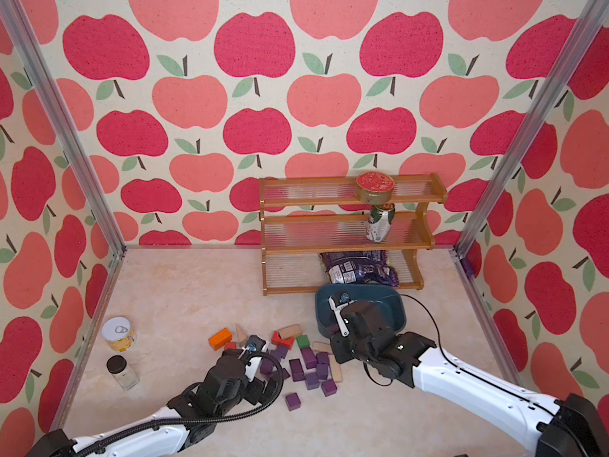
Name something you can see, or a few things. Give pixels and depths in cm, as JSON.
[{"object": "purple brick", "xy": [293, 402], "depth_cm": 87.1}, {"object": "purple brick", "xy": [329, 387], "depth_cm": 89.2}, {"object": "glass jar black lid", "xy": [116, 364], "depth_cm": 84.7}, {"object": "purple snack bag", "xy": [363, 267], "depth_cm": 106.6}, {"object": "orange wooden shelf rack", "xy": [303, 218], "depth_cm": 116.8}, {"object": "purple brick", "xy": [297, 371], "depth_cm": 93.7}]
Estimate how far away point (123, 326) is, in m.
0.96
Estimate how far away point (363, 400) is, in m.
0.91
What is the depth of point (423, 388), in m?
0.57
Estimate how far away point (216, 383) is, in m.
0.63
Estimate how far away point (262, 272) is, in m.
1.12
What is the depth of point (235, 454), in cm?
81.8
